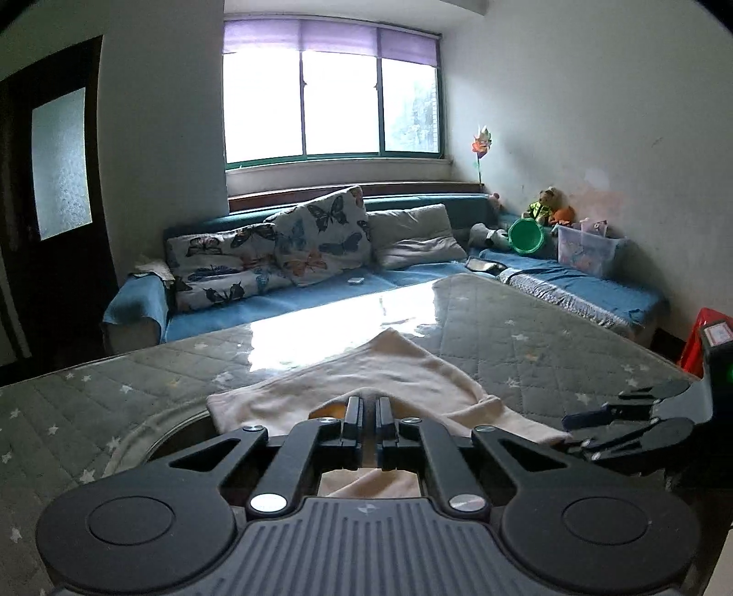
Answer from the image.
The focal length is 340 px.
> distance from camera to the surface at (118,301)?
106.9 cm
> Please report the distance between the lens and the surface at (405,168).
279.2 cm
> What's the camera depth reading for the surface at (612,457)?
18.3 cm
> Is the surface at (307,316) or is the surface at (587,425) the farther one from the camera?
the surface at (307,316)
